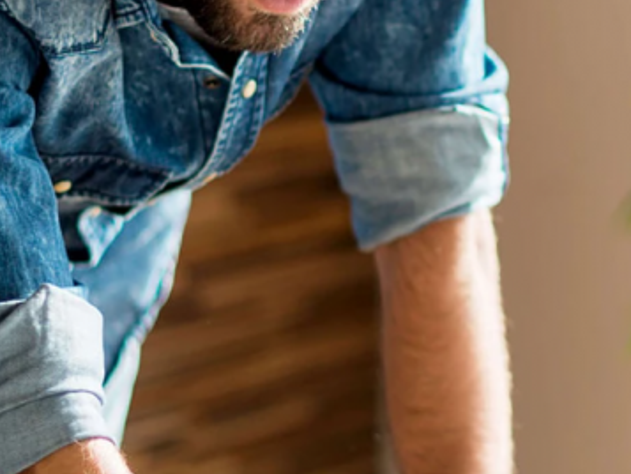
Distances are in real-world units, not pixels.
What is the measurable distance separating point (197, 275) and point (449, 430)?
1.33 metres

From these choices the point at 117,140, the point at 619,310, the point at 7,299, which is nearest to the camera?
the point at 7,299

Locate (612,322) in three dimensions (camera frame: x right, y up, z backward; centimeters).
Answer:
(40, -12, -267)

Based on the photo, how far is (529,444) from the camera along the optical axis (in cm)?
283

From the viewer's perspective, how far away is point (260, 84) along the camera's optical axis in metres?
1.34

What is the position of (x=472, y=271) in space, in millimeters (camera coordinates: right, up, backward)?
(118, -26, -1485)

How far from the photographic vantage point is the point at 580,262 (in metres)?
2.70

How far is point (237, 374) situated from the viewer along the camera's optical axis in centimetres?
285

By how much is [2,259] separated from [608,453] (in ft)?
5.84

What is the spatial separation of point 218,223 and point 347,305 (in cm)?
34

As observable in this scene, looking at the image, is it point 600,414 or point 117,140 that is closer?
point 117,140

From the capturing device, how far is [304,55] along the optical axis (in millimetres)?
1412

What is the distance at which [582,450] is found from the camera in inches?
109

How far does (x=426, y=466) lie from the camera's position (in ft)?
4.75

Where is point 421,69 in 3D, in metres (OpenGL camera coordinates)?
(0.08, 0.12, -1.41)

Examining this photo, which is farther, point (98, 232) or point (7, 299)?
point (98, 232)

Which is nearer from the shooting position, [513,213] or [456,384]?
[456,384]

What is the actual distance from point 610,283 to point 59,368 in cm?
170

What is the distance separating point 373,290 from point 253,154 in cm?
37

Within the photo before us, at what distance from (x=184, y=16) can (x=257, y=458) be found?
174 centimetres

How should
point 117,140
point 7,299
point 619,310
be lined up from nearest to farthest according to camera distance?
point 7,299 < point 117,140 < point 619,310

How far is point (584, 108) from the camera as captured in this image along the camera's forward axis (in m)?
2.62

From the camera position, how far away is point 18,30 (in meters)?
1.11
